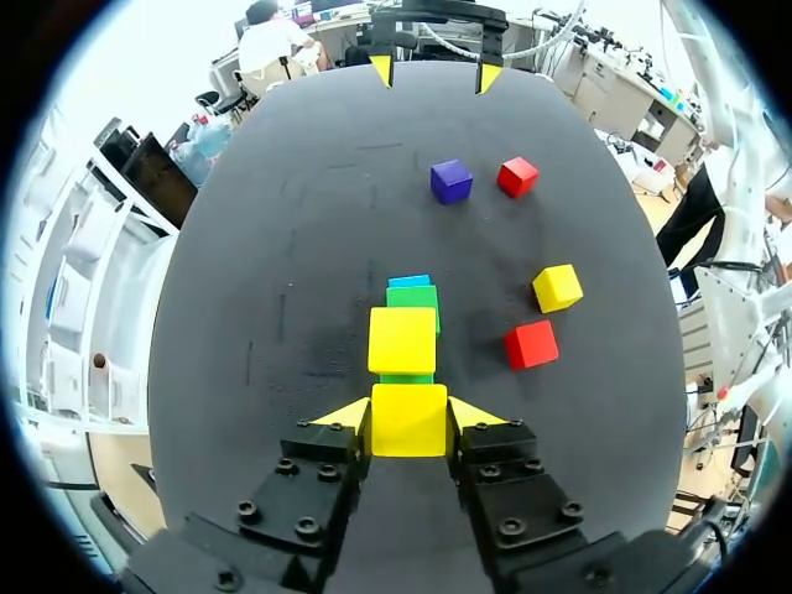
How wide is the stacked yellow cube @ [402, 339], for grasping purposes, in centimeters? 3.2 cm
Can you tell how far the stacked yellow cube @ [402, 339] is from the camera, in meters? 0.123 m
